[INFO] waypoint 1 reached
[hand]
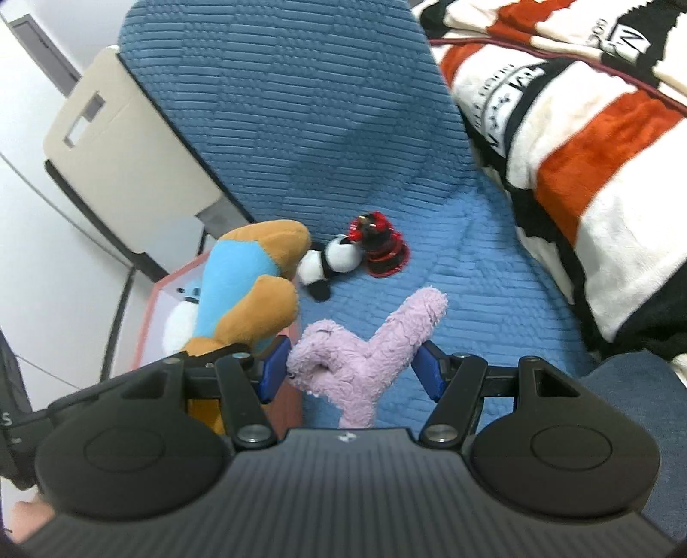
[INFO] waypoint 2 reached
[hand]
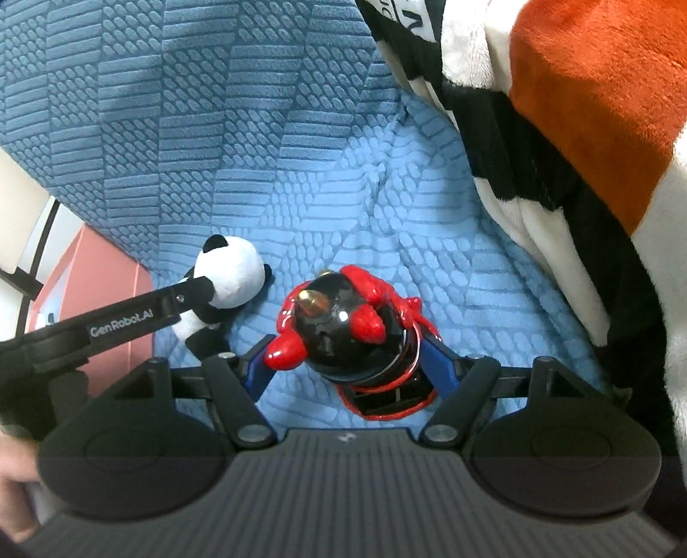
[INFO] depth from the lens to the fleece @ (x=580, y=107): 2.8 inches
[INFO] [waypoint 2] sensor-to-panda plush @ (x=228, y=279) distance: 8.2 inches
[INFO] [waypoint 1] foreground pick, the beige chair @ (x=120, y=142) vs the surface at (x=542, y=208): the surface at (x=542, y=208)
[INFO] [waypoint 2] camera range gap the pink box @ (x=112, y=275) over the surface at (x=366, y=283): 6.0 inches
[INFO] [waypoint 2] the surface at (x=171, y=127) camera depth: 9.0 inches
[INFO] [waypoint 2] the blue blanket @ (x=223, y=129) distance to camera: 9.2 inches
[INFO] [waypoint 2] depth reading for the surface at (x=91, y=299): 9.7 inches
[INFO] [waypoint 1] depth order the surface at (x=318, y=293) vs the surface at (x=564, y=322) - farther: the surface at (x=318, y=293)
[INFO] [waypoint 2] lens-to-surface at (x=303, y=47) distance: 7.5 inches
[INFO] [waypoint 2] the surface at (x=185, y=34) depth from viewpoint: 6.6 inches
